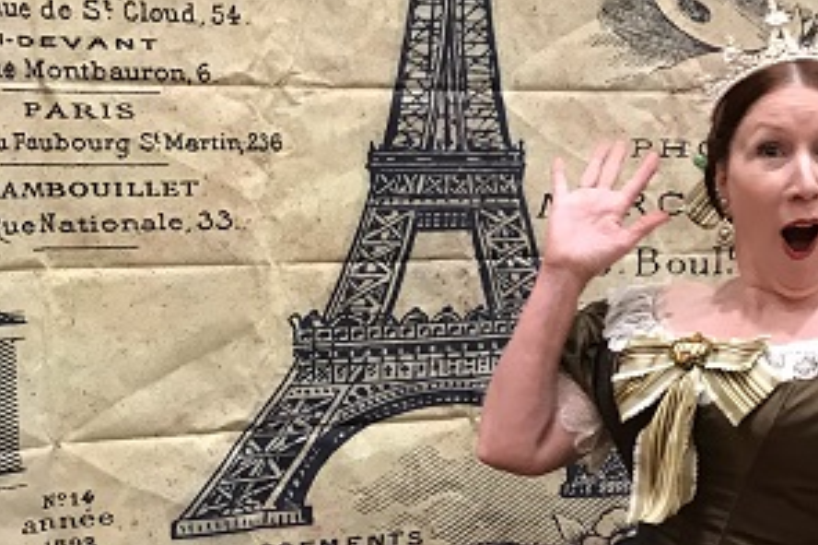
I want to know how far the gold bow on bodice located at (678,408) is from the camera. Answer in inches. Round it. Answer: The camera is 84 in from the gold bow on bodice located at (678,408).
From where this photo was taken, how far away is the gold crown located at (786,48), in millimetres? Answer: Approximately 2176 mm.
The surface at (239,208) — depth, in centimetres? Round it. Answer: 284 cm from the camera.
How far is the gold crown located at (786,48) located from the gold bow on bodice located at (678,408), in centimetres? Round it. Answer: Close to 41 cm.
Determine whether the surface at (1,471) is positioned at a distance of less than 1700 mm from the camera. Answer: nope
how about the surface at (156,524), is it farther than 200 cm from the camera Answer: yep
